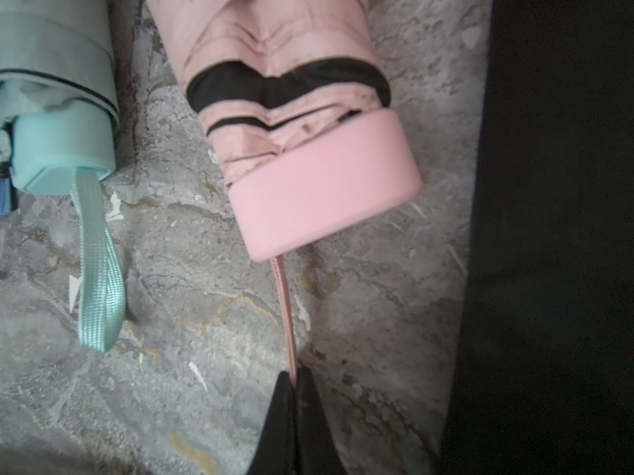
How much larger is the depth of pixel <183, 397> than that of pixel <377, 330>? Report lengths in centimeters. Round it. 2 cm
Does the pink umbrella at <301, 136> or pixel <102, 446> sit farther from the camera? Pixel <102, 446>
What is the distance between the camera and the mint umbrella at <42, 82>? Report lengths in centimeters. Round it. 9 cm
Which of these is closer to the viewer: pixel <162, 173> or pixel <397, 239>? Pixel <397, 239>
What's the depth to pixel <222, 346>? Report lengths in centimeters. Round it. 11 cm
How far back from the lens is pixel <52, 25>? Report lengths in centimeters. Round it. 9 cm
